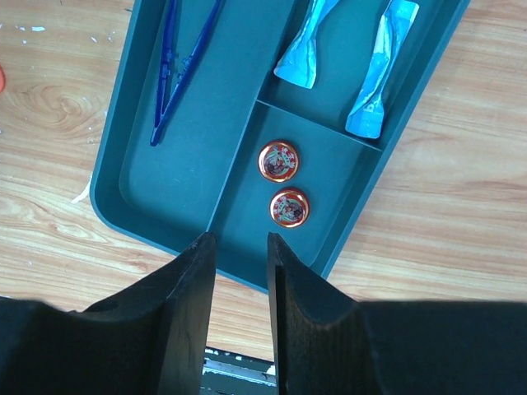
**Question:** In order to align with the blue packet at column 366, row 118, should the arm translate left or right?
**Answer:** right

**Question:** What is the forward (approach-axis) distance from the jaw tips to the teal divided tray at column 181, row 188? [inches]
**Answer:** 3.0 in

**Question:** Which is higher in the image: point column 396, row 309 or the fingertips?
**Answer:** the fingertips

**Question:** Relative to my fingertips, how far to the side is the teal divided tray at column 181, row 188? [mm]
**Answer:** left: 44 mm

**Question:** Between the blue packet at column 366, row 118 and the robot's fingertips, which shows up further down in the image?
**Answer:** the robot's fingertips

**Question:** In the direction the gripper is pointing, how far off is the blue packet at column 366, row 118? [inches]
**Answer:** 3.2 in

